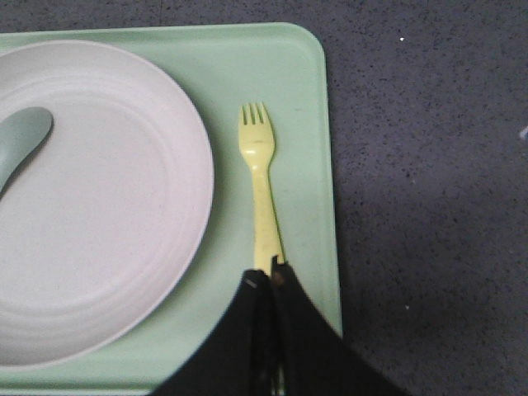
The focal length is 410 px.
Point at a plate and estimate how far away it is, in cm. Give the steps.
Location: (105, 214)
Opposite edges: (106, 44), (106, 343)
Size in the image = 343 - 44 = 299 px
True size ~ 20.4 cm
Distance = focal length * true size / size in the image = 410 * 20.4 / 299 = 28.0 cm
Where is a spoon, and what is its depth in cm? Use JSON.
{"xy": [25, 129], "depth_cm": 29.6}
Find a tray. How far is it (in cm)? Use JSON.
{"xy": [228, 66], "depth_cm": 32.2}
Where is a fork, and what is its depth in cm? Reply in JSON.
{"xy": [256, 132], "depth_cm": 29.9}
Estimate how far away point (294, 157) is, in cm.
29.7
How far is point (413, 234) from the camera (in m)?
0.277
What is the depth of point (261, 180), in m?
0.290
